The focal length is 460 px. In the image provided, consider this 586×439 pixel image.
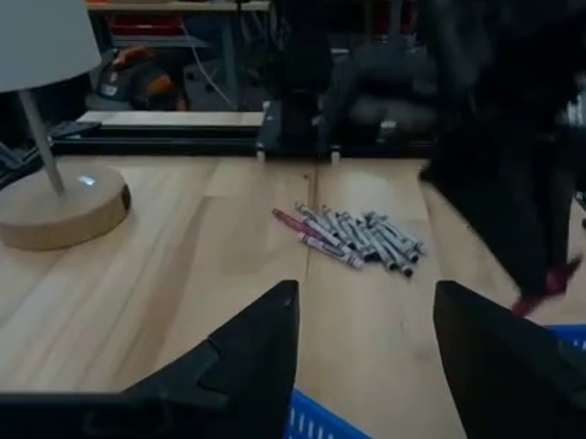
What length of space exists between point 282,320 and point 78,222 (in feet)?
1.562

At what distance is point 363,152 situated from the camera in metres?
0.665

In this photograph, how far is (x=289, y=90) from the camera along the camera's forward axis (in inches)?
24.34

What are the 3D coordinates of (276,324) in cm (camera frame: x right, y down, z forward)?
(-0.3, 1.8, 8.0)

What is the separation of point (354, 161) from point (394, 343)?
346mm

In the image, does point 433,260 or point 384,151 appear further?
point 384,151

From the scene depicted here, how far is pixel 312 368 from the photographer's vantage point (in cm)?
35.6

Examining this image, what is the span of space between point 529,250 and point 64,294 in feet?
1.344

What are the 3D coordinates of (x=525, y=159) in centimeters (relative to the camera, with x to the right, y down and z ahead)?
(10.2, -2.6, 19.4)

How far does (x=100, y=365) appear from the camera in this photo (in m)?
0.371

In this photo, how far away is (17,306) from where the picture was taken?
43.4 cm

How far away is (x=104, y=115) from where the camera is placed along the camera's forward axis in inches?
33.07

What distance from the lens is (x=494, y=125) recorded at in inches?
7.56

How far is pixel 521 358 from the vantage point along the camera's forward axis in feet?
0.216

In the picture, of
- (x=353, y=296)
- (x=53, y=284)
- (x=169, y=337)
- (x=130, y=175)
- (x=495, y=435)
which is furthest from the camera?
(x=130, y=175)

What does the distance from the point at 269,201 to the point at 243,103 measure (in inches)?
99.15

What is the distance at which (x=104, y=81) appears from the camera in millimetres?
2179

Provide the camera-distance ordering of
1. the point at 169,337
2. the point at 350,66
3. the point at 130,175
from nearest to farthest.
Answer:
1. the point at 350,66
2. the point at 169,337
3. the point at 130,175

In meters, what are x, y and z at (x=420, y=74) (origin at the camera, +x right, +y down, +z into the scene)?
(0.051, -0.058, 0.181)

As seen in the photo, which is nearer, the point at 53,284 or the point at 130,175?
the point at 53,284

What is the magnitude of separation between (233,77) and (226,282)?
278.4cm

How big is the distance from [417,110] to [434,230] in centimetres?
32.8

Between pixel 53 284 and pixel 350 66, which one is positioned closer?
pixel 350 66
